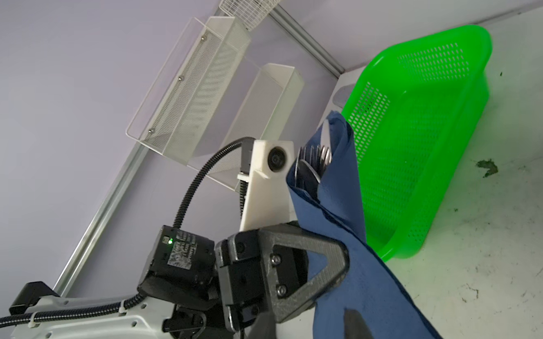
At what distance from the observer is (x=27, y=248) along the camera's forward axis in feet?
2.126

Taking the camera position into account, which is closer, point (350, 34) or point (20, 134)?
point (20, 134)

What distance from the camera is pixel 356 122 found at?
570 millimetres

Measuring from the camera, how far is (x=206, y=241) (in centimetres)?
29.5

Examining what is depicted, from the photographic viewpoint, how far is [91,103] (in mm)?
666

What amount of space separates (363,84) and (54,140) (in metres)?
0.669

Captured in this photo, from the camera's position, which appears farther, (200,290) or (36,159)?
(36,159)

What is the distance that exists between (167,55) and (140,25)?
7.9cm

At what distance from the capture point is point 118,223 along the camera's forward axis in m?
0.700

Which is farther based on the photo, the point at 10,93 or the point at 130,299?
the point at 10,93

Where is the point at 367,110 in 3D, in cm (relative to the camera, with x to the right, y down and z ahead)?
(21.0, -12.0, 57.4)

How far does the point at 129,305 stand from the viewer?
1.132ft

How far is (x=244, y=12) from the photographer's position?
61.4 cm

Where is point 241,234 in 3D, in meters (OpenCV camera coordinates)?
(-0.022, 0.047, 0.216)

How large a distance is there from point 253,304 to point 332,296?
6.9 centimetres

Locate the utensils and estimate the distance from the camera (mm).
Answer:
(314, 166), 198 mm

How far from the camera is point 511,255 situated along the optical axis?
0.298 meters

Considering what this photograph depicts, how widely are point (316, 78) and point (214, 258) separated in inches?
28.88

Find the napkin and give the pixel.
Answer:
(367,299)
